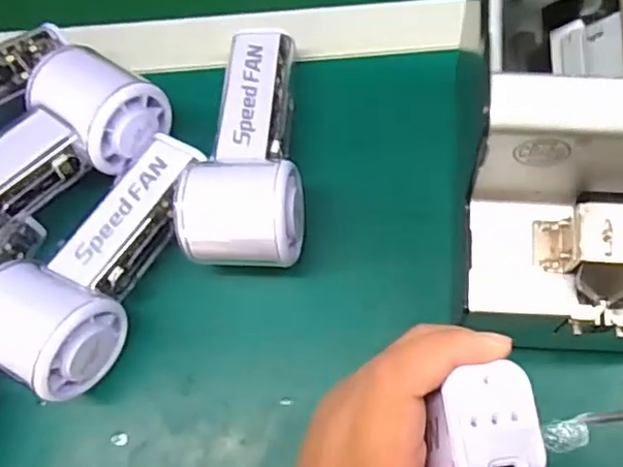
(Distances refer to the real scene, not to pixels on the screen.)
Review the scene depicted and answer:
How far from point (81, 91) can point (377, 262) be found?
0.635 ft

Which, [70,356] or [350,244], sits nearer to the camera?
[70,356]

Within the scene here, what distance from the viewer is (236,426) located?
33.4 centimetres

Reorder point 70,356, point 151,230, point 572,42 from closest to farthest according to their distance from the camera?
point 572,42 < point 70,356 < point 151,230

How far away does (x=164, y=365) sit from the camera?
351mm

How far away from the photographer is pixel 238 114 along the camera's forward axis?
367 millimetres

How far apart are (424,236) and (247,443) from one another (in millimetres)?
160

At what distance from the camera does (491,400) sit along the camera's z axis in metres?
0.181

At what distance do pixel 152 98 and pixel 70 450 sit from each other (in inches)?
8.02

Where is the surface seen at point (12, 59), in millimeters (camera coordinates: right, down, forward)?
(-168, -98, 385)

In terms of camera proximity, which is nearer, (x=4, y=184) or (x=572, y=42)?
(x=572, y=42)

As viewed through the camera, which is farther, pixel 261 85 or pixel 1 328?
pixel 261 85

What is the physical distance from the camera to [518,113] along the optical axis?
22.1 centimetres

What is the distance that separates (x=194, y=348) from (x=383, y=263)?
12.0cm

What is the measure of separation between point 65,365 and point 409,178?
0.218 m

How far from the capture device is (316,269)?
0.358m

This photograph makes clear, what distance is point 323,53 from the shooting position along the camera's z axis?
41.7cm

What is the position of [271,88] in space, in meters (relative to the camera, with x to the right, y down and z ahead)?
(-0.022, -0.086, 0.375)

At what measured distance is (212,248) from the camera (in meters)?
0.335

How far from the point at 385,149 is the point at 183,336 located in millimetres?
166

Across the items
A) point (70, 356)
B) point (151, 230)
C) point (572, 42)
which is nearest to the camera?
point (572, 42)

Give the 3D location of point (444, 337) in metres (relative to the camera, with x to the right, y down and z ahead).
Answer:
(0.043, 0.033, 0.186)

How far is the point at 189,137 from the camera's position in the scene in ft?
1.338
